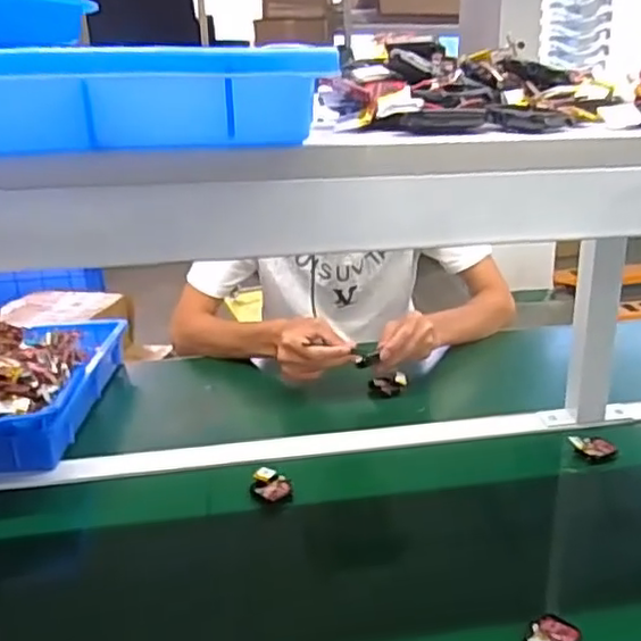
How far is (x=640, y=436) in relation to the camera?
2.880ft

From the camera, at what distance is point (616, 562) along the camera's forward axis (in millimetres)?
986

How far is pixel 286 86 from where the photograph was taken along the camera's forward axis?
1.065ft

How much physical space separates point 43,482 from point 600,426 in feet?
2.219

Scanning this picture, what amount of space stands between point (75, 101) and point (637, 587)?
98.7cm

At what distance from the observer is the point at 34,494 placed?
855 mm

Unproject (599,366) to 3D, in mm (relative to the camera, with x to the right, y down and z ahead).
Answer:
(344, 56, 853)

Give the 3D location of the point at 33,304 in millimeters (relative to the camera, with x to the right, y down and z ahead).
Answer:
(-1029, -60, 2660)

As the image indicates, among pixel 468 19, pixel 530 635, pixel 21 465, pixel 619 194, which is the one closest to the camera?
pixel 619 194

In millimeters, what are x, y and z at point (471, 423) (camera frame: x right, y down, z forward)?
(201, 136, 933)

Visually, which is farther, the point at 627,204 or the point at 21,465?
the point at 21,465

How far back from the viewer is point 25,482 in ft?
2.729

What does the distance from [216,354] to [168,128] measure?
0.801 m

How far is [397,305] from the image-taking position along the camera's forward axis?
1.237m

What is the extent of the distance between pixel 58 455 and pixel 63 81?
622 millimetres

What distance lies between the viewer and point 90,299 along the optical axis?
8.544ft

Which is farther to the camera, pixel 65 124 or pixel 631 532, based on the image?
pixel 631 532

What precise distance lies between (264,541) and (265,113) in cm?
94.9

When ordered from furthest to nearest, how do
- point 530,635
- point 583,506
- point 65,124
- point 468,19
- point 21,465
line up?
1. point 468,19
2. point 583,506
3. point 21,465
4. point 530,635
5. point 65,124

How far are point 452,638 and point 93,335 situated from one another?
0.735 meters

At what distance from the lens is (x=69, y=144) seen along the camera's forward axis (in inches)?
12.70

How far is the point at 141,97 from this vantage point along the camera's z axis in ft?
1.037

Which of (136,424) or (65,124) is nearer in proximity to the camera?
(65,124)
